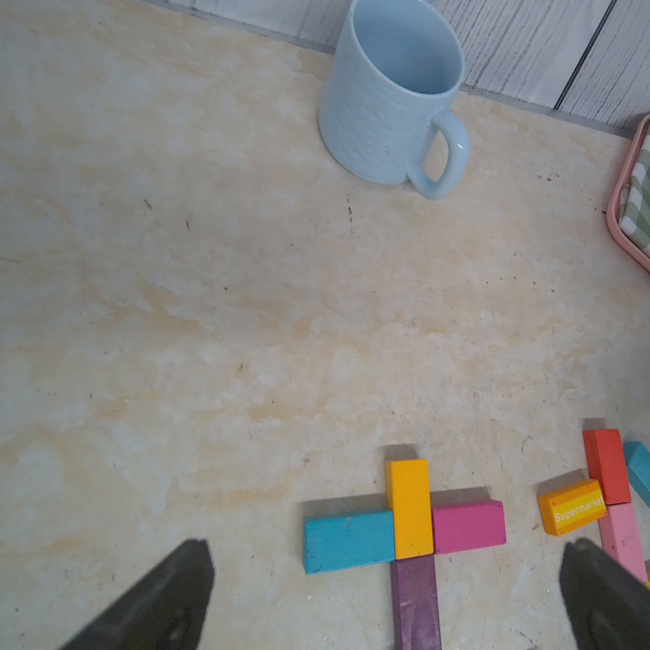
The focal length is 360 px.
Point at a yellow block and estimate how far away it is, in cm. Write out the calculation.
Position in the image: (408, 493)
Opposite edges: (391, 510), (430, 507)
Apparent span = √((430 - 391)² + (510 - 507)²) = 39 px
Real span ≈ 2.9 cm
Depth = focal length × real span / apparent span = 360 × 2.9 / 39 = 26.8 cm
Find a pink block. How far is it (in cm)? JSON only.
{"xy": [466, 524], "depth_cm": 26.6}
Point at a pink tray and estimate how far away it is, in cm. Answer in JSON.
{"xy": [618, 197], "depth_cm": 41.3}
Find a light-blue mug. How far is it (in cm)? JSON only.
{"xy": [361, 118], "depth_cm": 27.3}
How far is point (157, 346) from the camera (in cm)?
24.0
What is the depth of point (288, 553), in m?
0.24
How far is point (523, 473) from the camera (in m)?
0.31
